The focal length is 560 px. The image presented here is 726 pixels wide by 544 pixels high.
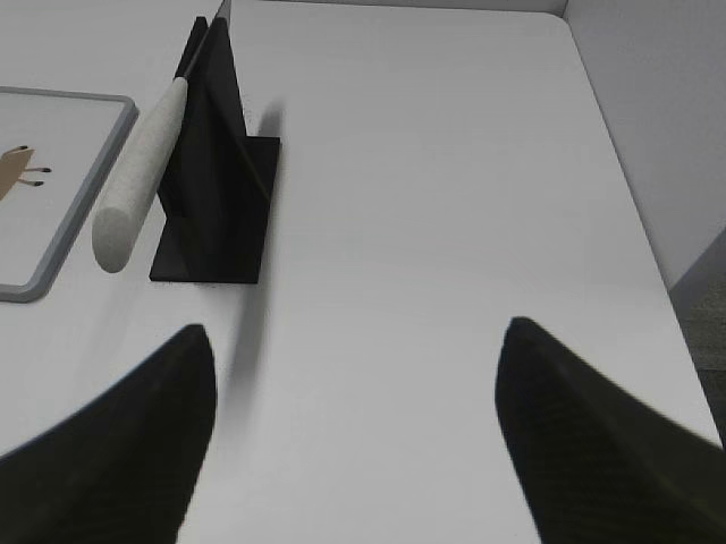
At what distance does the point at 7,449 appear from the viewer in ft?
1.12

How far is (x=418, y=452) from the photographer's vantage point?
0.35m

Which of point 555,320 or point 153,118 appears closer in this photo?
point 153,118

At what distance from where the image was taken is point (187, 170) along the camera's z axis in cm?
33.9

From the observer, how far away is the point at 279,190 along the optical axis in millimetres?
477

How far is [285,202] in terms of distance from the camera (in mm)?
470

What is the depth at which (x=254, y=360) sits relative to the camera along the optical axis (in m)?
0.38

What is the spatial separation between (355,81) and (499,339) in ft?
1.02

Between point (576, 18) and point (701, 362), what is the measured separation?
32.82 inches

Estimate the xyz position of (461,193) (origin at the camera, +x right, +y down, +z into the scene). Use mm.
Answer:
(83, -50, 485)

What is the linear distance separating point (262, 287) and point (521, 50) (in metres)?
0.40

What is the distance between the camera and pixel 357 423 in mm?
360

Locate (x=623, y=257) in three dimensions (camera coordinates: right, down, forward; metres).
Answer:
(0.207, 0.006, 0.451)

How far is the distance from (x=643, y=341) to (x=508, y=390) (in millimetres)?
341

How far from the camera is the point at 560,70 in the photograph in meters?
0.60

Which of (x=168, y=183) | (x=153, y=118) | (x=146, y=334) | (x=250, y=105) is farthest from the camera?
(x=250, y=105)

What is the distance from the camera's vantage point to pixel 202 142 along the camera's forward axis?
0.36 metres

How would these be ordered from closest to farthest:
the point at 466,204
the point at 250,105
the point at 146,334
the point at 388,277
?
the point at 146,334, the point at 388,277, the point at 466,204, the point at 250,105

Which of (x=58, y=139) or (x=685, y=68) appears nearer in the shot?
(x=685, y=68)

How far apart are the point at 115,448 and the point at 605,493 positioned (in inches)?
2.65

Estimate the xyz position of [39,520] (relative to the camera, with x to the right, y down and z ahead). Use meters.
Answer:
(-0.036, 0.029, 0.061)

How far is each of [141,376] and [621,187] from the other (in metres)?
0.49

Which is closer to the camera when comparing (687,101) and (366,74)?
(687,101)
